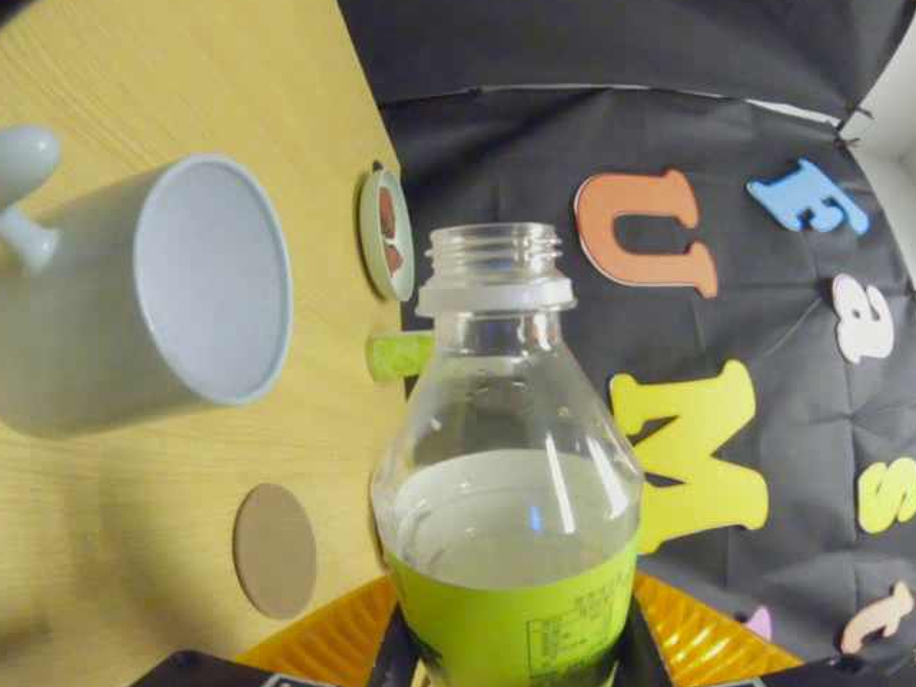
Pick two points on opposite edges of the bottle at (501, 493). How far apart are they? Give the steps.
True size ≈ 6.0 cm
Edge pixels: (372, 483), (639, 505)
Size in the image = sqrt((639 - 372)^2 + (505 - 483)^2) = 268 px
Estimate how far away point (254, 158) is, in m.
0.30
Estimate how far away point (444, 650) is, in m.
0.10
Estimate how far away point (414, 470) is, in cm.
9.5
